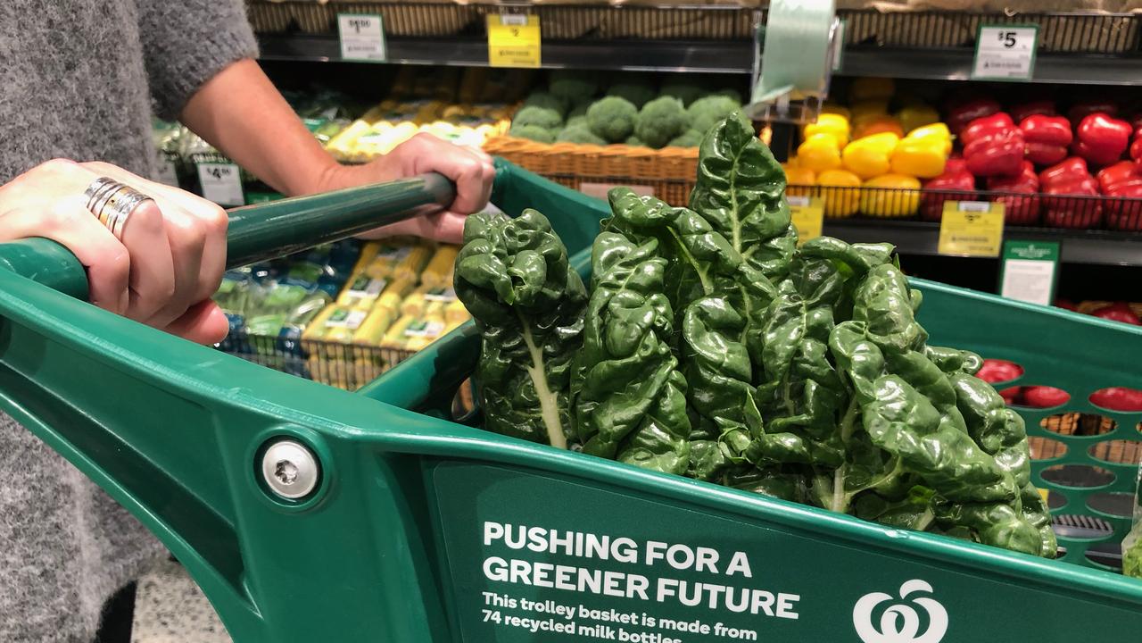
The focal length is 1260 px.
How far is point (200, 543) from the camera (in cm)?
46.1
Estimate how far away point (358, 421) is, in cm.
43.3
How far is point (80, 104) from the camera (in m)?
0.701
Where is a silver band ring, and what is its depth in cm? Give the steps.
Position in the image: (113, 203)
Edges: (88, 186), (130, 215)
Size in the image = √((130 - 88)² + (215 - 186)²) = 51 px
Real size ≈ 2.0 cm
Depth = focal length × real size / size in the image = 1260 × 2.0 / 51 = 49.4 cm
